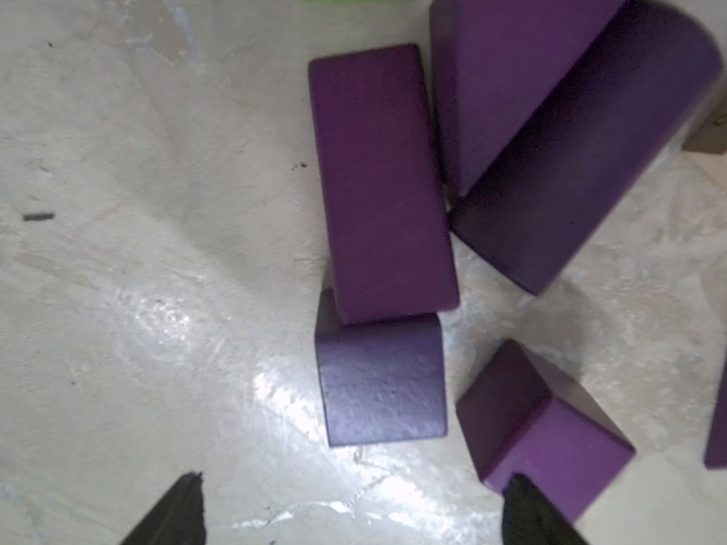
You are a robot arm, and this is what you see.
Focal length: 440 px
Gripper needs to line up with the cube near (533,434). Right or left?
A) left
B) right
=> B
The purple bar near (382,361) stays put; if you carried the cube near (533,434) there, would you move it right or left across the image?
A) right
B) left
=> B
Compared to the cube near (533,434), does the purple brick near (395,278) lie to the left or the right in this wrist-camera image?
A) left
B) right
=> A
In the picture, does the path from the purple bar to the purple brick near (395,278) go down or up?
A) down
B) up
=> B
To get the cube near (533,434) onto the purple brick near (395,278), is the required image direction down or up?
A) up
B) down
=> A
